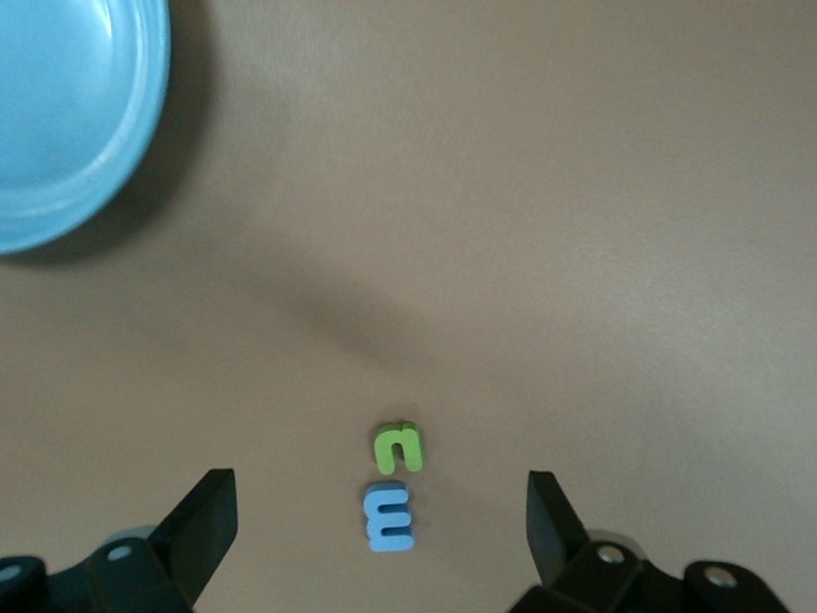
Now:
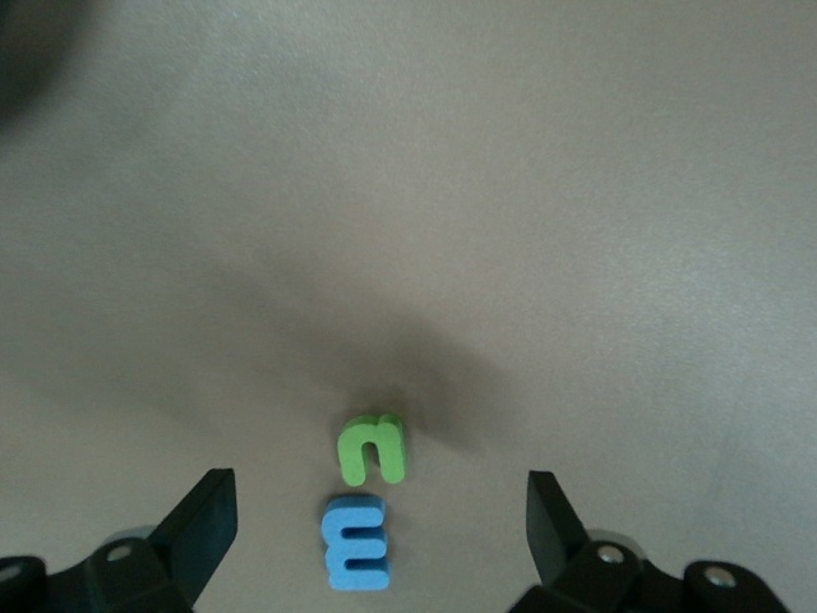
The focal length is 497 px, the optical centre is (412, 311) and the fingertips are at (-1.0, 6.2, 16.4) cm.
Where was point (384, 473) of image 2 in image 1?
[408, 464]
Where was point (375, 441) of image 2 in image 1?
[401, 442]
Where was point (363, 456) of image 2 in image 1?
[392, 453]
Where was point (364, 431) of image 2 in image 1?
[392, 435]
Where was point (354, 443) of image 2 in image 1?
[385, 444]
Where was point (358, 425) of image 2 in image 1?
[388, 431]
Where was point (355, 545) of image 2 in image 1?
[388, 518]
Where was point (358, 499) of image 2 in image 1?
[389, 484]
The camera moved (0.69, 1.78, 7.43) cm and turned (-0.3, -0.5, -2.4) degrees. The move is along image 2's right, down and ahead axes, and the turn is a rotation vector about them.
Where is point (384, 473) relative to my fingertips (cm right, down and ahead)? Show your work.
In image 1: (408, 464)
Lens distortion: small
Corrected for the turn = (408, 464) rotated by (0.3, 0.5, 2.4) degrees = (406, 461)
Parallax in x = 406 - 384 = 22 px
Pixels from centre = 406 - 412 = -6 px
Depth = (focal length * move right - pixels from centre * move ahead) / parallax = (497 * 0.69 - (-6) * 7.43) / 22 = (342.93 - (-44.58)) / 22 = 387.51 / 22 = 17.6 cm
Right of the camera = (x - centre x) * depth / focal length = (384 - 412) * 17.6 / 497 = -1.0 cm
Down from the camera = (y - centre y) * depth / focal length = (473 - 311) * 17.6 / 497 = 5.7 cm
Offset = (right, down, depth) - fingertips = (-1.0, 5.7, 17.6) - (-1.0, 6.2, 16.4) = (0.0, -0.5, 1.2) cm
Is that point where the fingertips would close? maybe
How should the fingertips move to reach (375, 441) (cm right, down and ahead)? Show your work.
In image 1: (401, 442)
Lens distortion: small
Corrected for the turn = (401, 442) rotated by (0.3, 0.5, 2.4) degrees = (400, 439)
Parallax in x = 400 - 375 = 25 px
Pixels from centre = 400 - 412 = -12 px
Depth = (focal length * move right - pixels from centre * move ahead) / parallax = (497 * 0.69 - (-12) * 7.43) / 25 = (342.93 - (-89.16)) / 25 = 432.09 / 25 = 17.3 cm
Right of the camera = (x - centre x) * depth / focal length = (375 - 412) * 17.3 / 497 = -1.3 cm
Down from the camera = (y - centre y) * depth / focal length = (441 - 311) * 17.3 / 497 = 4.5 cm
Offset = (right, down, depth) - fingertips = (-1.3, 4.5, 17.3) - (-1.0, 6.2, 16.4) = (-0.3, -1.7, 0.9) cm
Is that point where the fingertips would close? maybe
